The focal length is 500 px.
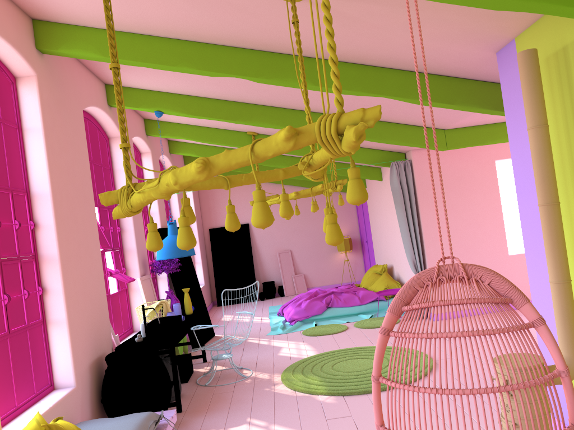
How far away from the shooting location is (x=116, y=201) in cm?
313

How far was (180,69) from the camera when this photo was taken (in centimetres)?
471

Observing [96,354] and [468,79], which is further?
[96,354]

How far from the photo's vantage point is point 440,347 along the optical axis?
2.06m

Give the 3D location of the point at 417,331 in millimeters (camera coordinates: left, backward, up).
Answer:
(-559, -2123, -475)

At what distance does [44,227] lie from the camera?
455 cm

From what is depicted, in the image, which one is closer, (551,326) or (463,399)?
(551,326)

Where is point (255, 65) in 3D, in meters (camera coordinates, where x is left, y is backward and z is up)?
(0.29, -4.68, 1.47)

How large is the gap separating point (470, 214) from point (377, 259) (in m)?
4.23

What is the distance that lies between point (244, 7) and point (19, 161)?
2.45 m

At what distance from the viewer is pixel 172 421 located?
457 centimetres

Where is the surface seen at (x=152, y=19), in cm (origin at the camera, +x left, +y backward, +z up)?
(116, -429, 173)

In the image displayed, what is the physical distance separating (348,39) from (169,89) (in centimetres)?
312

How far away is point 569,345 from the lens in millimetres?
3181

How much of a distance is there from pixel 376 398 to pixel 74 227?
12.5 ft

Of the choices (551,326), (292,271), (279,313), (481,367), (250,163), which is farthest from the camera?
(292,271)

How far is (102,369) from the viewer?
17.0 ft

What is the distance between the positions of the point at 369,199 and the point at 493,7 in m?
9.77

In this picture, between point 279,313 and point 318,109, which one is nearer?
point 318,109

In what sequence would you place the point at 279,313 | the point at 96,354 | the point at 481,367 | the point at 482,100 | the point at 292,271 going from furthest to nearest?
the point at 292,271, the point at 279,313, the point at 96,354, the point at 482,100, the point at 481,367

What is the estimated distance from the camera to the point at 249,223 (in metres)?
14.4

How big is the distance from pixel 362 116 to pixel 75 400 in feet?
12.7

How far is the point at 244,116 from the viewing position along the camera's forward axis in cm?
670
